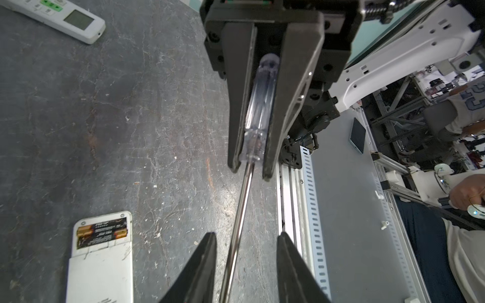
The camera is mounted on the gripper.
From the camera's viewpoint, should the screwdriver at x=260, y=105 be moved left or right to close the sideways gap to the remote control at x=101, y=262?
Answer:
Left.
Say someone nudges the remote control at x=101, y=262 straight toward the middle of the picture. Would it slide left or right?
Answer:
Right.
A robot reported the screwdriver at x=260, y=105 as the more distant object compared with the remote control at x=101, y=262. Was that report accurate?
Answer:
No.
